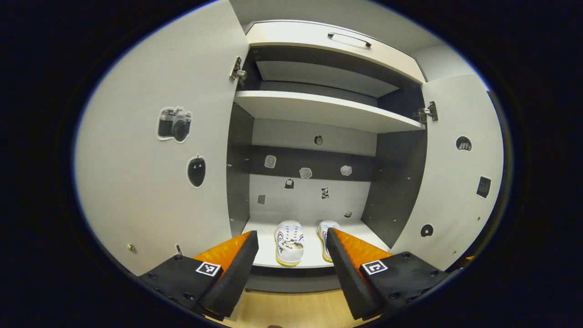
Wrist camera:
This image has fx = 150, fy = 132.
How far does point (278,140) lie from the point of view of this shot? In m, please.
0.573m or so.

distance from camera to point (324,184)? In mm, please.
I'd say 617mm.

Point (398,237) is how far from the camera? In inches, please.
Around 14.4in.

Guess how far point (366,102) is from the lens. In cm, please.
About 55.7cm.

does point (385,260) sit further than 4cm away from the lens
Yes

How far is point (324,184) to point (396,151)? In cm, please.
Straight line: 35.0cm.

